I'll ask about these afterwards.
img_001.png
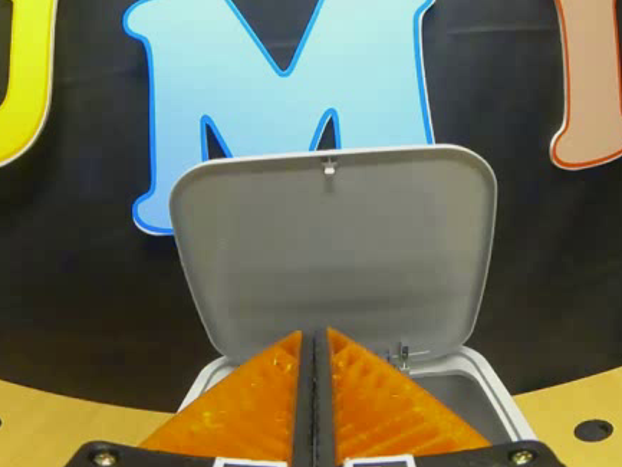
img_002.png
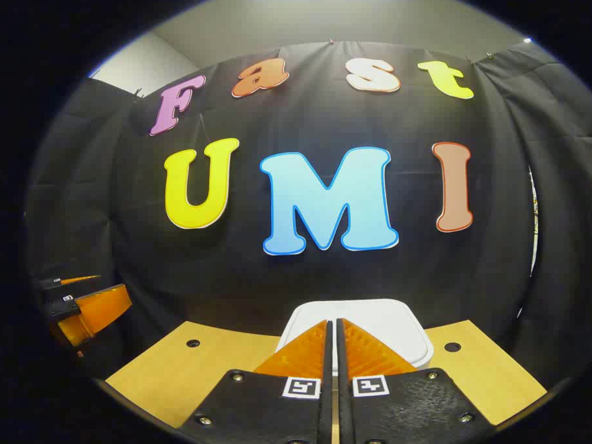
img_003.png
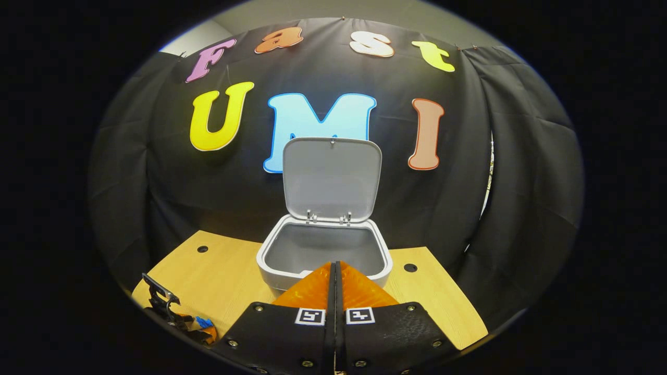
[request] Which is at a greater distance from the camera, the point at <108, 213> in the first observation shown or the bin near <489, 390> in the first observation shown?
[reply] point at <108, 213> in the first observation shown
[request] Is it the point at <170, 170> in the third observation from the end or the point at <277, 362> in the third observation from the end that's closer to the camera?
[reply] point at <277, 362> in the third observation from the end
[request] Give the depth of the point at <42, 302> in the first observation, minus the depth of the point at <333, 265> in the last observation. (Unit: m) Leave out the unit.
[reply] 0.404
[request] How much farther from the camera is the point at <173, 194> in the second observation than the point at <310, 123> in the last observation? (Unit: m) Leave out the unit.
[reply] 0.132
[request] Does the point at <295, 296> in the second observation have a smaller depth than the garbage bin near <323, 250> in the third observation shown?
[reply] no
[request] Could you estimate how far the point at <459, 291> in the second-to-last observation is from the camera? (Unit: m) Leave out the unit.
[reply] 0.472
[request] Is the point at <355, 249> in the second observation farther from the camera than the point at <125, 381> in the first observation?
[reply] no
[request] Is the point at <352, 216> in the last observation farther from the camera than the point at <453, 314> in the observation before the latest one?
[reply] no
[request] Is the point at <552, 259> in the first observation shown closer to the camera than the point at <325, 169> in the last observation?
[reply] no
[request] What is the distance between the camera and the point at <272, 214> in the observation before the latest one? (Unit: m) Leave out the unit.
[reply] 0.536
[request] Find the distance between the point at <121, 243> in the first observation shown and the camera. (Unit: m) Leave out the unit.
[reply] 0.503
